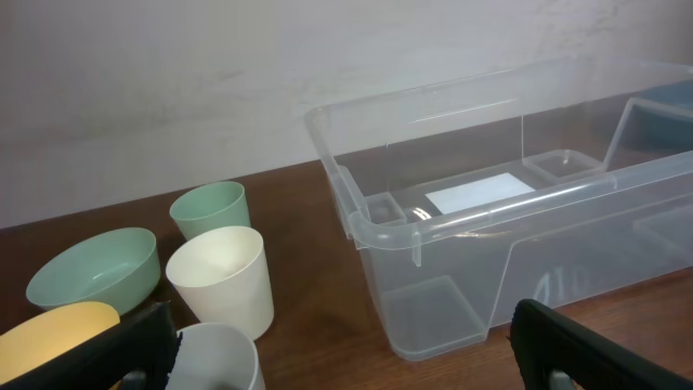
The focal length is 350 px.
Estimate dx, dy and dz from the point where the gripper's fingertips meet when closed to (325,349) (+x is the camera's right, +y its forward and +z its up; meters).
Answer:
(-0.017, 0.195, -0.093)

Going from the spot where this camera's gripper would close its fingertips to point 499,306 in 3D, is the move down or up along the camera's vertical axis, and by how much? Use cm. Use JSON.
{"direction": "down", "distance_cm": 4.9}

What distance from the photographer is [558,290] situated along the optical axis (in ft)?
0.888

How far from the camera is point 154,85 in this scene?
1.720 feet

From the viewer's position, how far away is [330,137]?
422mm

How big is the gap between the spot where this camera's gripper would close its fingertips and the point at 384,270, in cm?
11.8

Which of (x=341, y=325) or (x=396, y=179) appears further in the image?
(x=396, y=179)

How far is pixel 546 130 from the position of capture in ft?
1.598

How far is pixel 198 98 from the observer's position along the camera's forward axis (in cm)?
54.4

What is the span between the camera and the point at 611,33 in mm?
635

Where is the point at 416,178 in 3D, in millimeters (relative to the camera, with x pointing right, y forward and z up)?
(94, 477, 24)

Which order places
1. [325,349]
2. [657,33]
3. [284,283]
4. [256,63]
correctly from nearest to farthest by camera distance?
[325,349]
[284,283]
[256,63]
[657,33]

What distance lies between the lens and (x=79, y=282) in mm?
393

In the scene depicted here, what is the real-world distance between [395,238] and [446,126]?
0.305 m

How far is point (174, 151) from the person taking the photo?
1.888 ft

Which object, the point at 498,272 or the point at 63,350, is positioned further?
the point at 63,350

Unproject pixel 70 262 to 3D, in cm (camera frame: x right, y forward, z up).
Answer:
(-31.1, 39.1, -7.5)

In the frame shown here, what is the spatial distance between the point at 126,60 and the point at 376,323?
50.1 centimetres

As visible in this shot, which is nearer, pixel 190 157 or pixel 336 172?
pixel 336 172

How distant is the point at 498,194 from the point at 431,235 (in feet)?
0.962

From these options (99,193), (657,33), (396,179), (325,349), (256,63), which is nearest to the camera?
(325,349)

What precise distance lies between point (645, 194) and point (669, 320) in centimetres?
12.2

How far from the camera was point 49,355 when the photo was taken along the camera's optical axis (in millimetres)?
299

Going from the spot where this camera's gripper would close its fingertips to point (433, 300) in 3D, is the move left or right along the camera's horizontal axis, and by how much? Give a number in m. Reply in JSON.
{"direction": "right", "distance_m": 0.059}

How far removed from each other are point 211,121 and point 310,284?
0.345 metres

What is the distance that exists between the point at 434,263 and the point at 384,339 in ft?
0.365

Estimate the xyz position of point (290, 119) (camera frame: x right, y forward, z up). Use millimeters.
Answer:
(-95, 590, 127)
